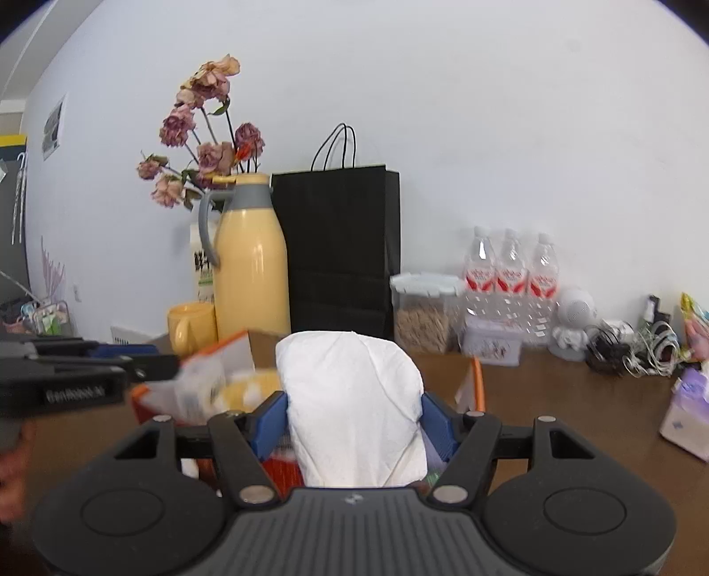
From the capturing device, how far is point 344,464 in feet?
0.389

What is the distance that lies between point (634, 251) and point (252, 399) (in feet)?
2.414

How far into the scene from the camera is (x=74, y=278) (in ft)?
4.023

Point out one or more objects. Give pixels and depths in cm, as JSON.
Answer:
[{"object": "yellow mug", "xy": [191, 328], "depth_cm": 52.4}, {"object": "yellow thermos jug", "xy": [251, 262], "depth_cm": 51.9}, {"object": "white packet", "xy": [352, 399], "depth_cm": 13.1}, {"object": "black paper bag", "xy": [341, 248], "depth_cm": 59.9}, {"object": "brown table", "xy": [554, 408], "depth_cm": 38.7}]

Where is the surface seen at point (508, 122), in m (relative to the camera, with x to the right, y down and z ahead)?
(0.304, -0.392, 0.518)

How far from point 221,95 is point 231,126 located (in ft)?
1.027

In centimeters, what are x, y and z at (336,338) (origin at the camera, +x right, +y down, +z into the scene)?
(-0.9, 0.9, 15.3)

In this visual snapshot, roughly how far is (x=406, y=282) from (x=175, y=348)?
1.376 ft

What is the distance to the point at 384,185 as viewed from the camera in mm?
528

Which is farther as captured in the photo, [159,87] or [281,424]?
[159,87]

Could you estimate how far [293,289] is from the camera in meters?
0.664

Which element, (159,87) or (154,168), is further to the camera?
(159,87)

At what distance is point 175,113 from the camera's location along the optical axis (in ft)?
1.524

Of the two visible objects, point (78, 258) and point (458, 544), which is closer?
point (458, 544)

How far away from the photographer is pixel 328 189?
1.912ft

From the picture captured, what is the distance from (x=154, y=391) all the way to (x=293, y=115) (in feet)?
2.195

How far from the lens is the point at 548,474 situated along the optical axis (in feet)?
0.184

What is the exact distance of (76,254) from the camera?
1172 millimetres
